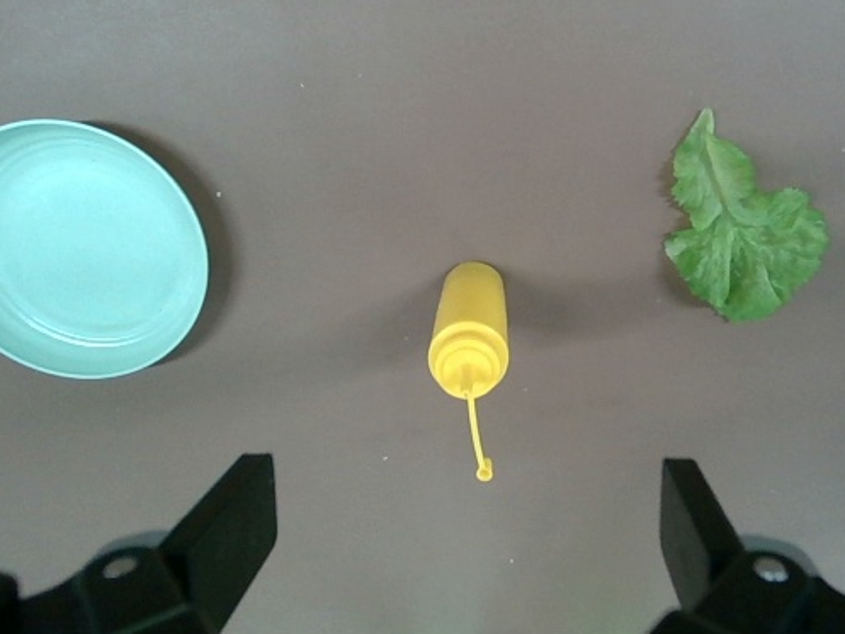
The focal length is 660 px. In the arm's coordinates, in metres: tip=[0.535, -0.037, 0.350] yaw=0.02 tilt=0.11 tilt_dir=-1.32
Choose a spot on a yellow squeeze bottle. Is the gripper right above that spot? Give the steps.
Yellow squeeze bottle: at (470, 345)
Where the gripper would land: (486, 210)
Offset right in the picture: about -0.009 m
Offset up in the picture: about -0.051 m
Picture right, in the arm's axes = (cos(yaw), sin(yaw)) = (cos(0.02), sin(0.02)) = (1.000, 0.020)
Picture up, in the arm's axes = (-sin(yaw), cos(yaw)) = (-0.020, 1.000)
Move = offset right * picture right + offset up * picture up = -0.009 * (1.000, 0.020) + (-0.051) * (-0.020, 1.000) = (-0.008, -0.051) m
Target = tip + move = (0.535, -0.037) + (-0.008, -0.051) = (0.527, -0.088) m
Distance to move = sqrt((-0.008)^2 + (-0.051)^2) = 0.052 m
Lined up (within 0.02 m)? 0.052 >= 0.02, so no
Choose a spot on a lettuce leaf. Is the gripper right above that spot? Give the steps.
Lettuce leaf: at (754, 247)
Where the gripper would land: (486, 210)
Offset right in the picture: about 0.207 m
Offset up in the picture: about -0.031 m
Picture right, in the arm's axes = (cos(yaw), sin(yaw)) = (cos(0.02), sin(0.02)) = (1.000, 0.020)
Picture up, in the arm's axes = (-sin(yaw), cos(yaw)) = (-0.020, 1.000)
Move = offset right * picture right + offset up * picture up = 0.207 * (1.000, 0.020) + (-0.031) * (-0.020, 1.000) = (0.208, -0.027) m
Target = tip + move = (0.535, -0.037) + (0.208, -0.027) = (0.743, -0.064) m
Distance to move = sqrt(0.208^2 + (-0.027)^2) = 0.210 m
Lined up (within 0.02 m)? 0.210 >= 0.02, so no
